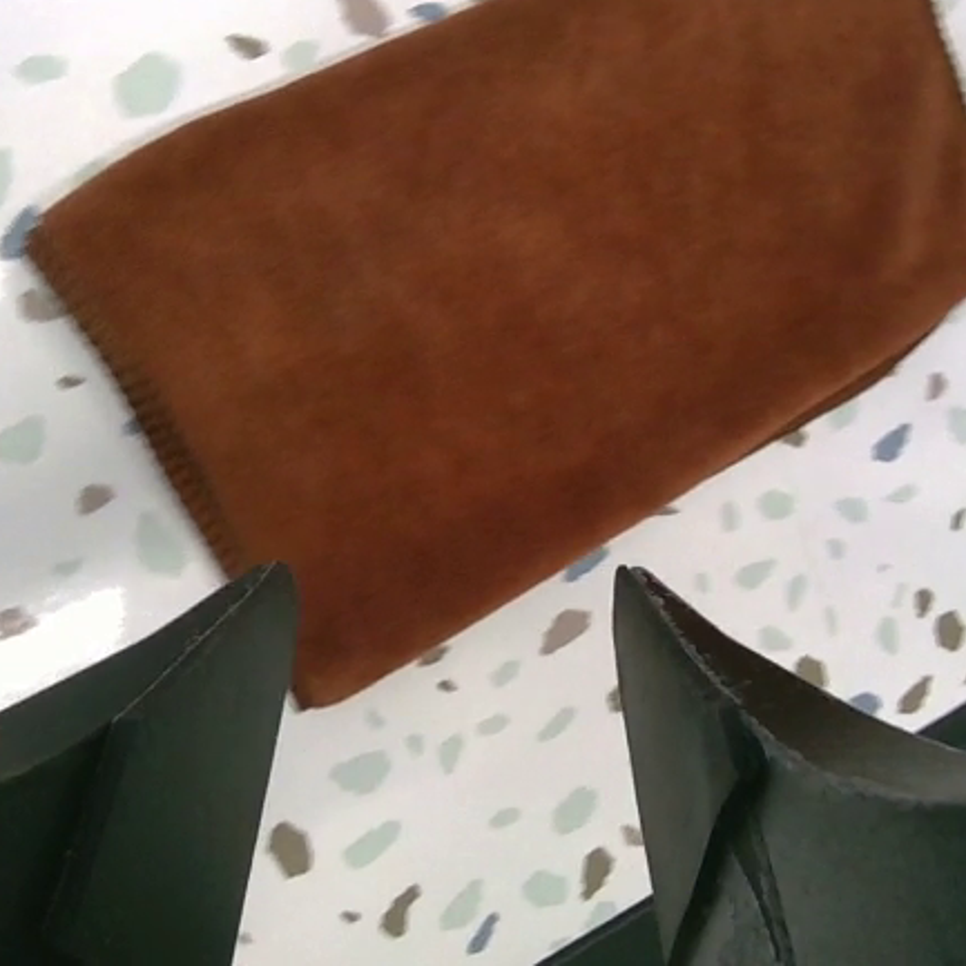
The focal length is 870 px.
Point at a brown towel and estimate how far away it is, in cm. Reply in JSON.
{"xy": [447, 302], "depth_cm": 26.0}
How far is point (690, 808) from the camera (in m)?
0.093
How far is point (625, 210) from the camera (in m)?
0.277
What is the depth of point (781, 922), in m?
0.066
